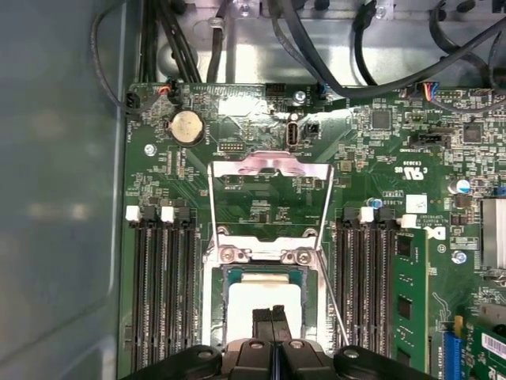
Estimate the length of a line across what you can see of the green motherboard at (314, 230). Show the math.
Actual size ≈ 22.3 cm
Endpoints: (124, 230), (482, 231)
Apparent size = √((482 - 124)² + (231 - 230)²) = 358 px
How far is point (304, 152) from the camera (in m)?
0.198
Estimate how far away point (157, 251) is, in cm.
19.2
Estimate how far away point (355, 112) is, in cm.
19.9
